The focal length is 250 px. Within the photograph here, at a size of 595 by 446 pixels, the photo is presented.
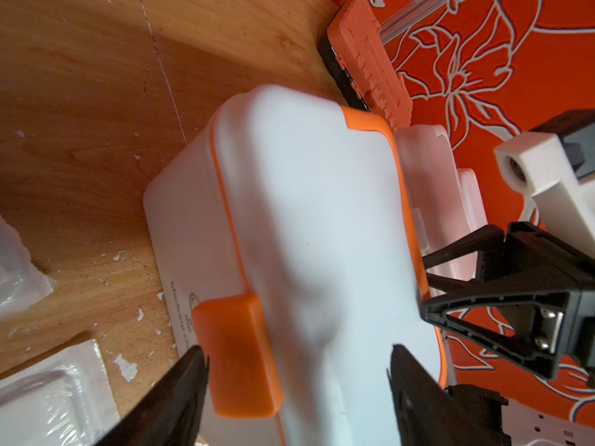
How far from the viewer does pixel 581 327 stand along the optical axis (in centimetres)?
14.1

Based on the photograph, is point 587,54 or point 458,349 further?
point 458,349

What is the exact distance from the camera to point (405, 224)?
180 millimetres

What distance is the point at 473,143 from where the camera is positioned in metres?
0.584

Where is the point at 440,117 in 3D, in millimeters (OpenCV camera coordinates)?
(362, -250, 621)

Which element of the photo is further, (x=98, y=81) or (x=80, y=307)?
(x=98, y=81)

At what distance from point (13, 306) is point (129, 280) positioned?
0.057 m

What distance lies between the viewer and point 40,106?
0.165 meters

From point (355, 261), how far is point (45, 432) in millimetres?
199

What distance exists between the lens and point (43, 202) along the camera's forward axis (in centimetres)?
16.1

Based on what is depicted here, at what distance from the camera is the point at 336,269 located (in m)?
0.118

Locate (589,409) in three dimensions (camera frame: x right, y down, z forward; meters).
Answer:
(0.606, 0.362, 0.521)

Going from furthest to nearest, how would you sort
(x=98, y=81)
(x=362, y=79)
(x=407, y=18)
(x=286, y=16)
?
(x=407, y=18), (x=362, y=79), (x=286, y=16), (x=98, y=81)

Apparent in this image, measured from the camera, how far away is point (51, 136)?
0.168 m

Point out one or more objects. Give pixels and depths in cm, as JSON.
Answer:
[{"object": "latch", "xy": [238, 355], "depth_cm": 10.5}]

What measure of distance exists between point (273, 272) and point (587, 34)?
729mm

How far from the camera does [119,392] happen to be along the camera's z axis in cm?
17.5

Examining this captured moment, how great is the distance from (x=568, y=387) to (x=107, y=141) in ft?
2.934
